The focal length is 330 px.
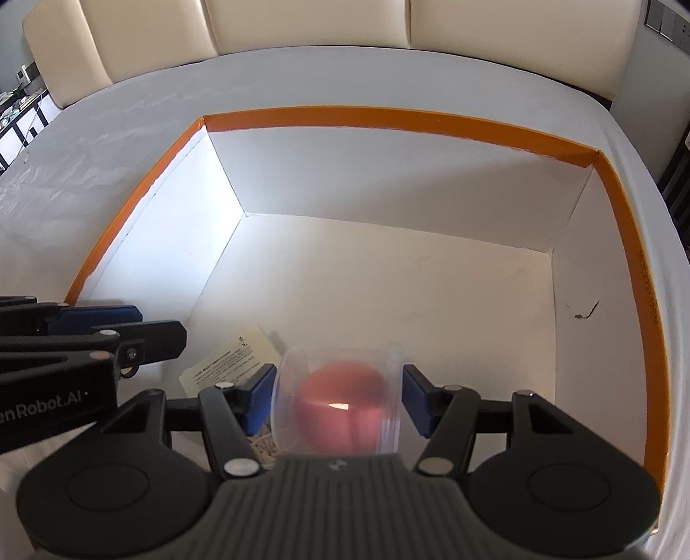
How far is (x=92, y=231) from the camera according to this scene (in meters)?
0.33

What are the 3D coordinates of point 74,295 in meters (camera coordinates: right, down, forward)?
(-0.149, 0.006, 0.137)

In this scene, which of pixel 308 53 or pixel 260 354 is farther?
pixel 308 53

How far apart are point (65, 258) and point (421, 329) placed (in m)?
0.43

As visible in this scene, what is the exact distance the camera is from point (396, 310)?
0.23 meters

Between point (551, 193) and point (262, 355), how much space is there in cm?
22.5

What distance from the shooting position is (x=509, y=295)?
9.01 inches

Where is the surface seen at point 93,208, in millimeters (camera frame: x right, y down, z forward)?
(-355, -105, 362)

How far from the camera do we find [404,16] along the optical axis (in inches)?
18.77

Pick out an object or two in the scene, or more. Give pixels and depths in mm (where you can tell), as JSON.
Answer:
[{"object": "packet", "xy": [230, 360], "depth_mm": 197}, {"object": "small tear", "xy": [581, 311], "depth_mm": 172}, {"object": "clear plastic container", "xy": [342, 406]}]

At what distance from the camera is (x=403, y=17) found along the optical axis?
48.0 centimetres

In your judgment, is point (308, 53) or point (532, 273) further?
point (308, 53)

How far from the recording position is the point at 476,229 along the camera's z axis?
0.816 ft

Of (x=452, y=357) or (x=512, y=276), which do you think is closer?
(x=452, y=357)

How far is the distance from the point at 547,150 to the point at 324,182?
164mm

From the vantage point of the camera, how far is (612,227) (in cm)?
14.1

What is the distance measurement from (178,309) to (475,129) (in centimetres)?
24.6

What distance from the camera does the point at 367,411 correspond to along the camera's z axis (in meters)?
0.12
